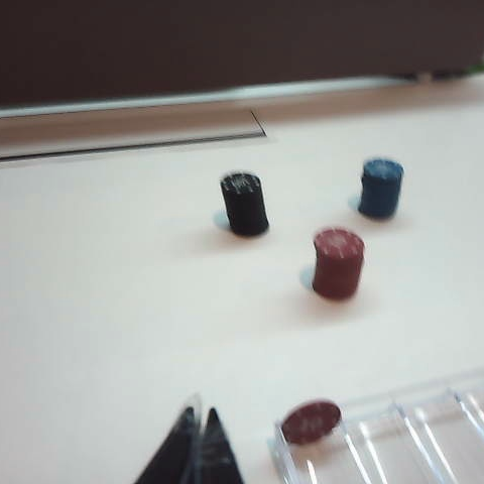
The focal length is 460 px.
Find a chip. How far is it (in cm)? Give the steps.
Location: (311, 421)
Endpoints: (284, 436), (339, 408)
Span in pixels = √((339 − 284)² + (436 − 408)²) = 62 px
True span ≈ 3.7 cm
Depth = focal length × true span ÷ span in pixels = 460 × 3.7 ÷ 62 = 27.5 cm
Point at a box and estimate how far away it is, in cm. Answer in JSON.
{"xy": [477, 419], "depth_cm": 30.2}
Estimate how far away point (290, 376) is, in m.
0.328
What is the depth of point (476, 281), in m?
0.406
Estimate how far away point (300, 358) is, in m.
0.341
